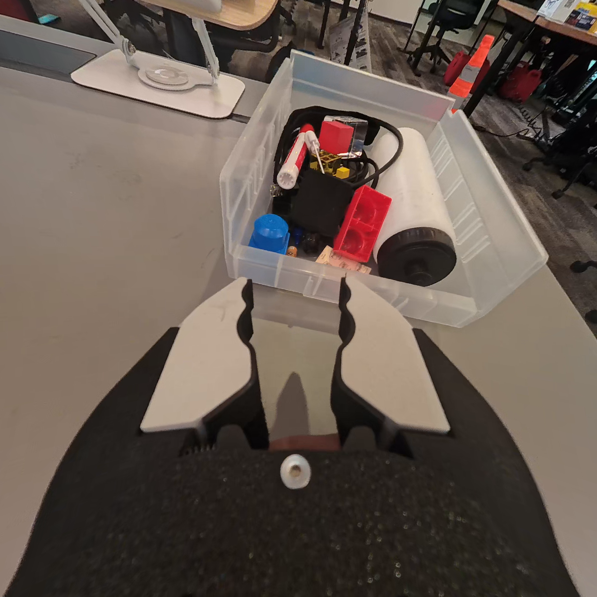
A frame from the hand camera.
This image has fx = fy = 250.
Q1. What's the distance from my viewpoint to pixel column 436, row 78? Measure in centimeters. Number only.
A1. 328.3

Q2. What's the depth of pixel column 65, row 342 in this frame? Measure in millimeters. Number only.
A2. 176

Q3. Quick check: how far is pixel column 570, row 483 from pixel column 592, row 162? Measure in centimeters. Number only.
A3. 350.6

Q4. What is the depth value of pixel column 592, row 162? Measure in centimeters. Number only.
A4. 227.1

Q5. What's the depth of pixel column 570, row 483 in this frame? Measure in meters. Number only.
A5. 0.188

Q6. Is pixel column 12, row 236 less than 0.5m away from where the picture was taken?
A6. Yes.

